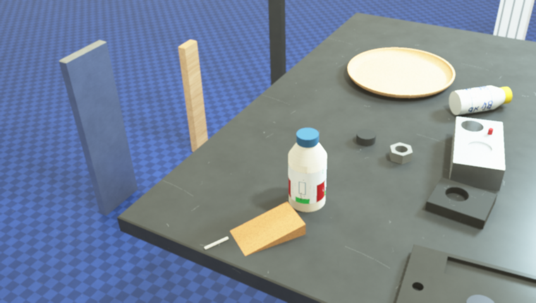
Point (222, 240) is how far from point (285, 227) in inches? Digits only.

3

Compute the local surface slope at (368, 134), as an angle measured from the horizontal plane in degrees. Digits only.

0

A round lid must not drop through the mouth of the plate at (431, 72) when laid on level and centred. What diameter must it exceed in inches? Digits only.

8

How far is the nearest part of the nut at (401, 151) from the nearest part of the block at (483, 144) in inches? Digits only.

2

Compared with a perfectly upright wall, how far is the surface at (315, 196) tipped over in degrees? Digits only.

0

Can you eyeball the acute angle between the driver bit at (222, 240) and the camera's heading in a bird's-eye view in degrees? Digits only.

59

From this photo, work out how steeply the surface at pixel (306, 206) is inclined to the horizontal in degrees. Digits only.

90

